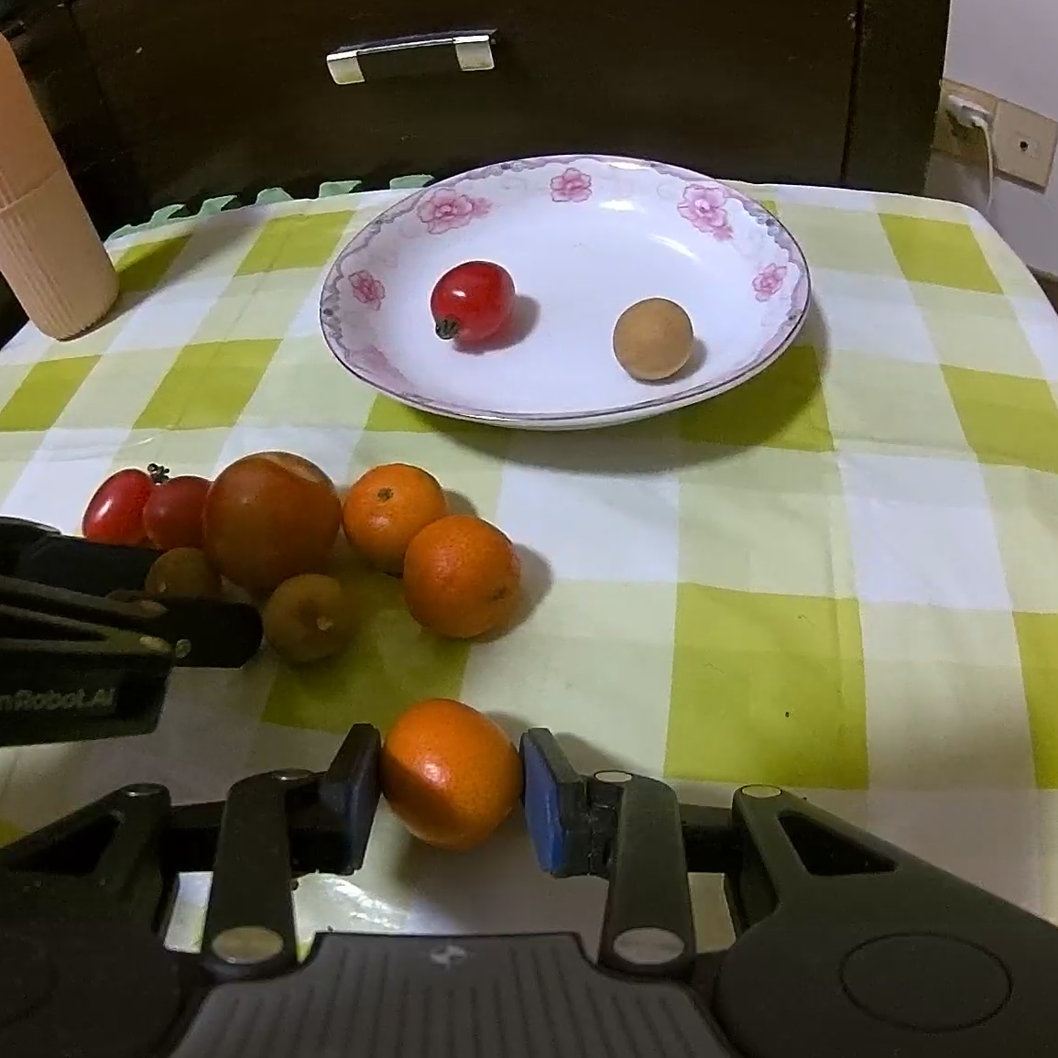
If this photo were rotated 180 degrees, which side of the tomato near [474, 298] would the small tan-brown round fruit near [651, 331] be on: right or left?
Left
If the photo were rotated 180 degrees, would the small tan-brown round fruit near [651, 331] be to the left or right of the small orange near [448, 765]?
Left
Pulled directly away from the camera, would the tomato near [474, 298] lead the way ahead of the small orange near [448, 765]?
Yes
